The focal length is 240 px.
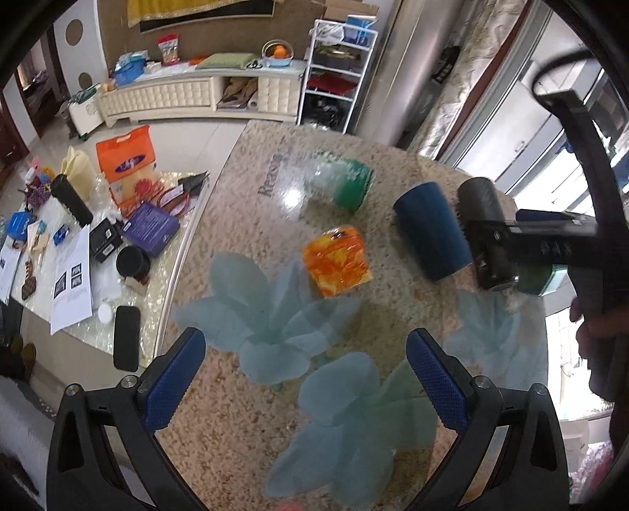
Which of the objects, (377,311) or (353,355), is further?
(377,311)

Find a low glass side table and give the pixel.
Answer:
(157,283)

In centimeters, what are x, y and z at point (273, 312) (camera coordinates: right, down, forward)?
(-4.1, 5.7, 26.3)

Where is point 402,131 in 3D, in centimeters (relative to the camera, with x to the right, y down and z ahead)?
(68.8, -95.7, 150.2)

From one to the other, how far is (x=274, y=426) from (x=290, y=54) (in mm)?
1873

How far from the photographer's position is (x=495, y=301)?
1.036 ft

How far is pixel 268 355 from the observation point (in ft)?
0.796

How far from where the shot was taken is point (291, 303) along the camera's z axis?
0.271 meters

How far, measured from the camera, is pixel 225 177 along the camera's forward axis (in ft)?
1.095

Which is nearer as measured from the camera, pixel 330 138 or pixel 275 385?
pixel 275 385

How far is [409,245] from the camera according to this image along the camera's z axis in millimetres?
330

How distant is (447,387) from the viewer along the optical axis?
70 millimetres

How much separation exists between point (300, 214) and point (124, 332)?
1.771 ft

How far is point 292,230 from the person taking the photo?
311 millimetres

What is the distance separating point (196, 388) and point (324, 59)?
1561 millimetres

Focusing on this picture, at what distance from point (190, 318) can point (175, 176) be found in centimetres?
66.7

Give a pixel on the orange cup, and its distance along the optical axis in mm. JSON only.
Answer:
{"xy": [338, 260], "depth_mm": 230}

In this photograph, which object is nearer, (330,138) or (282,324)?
(282,324)

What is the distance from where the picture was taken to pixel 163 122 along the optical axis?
4.917 feet
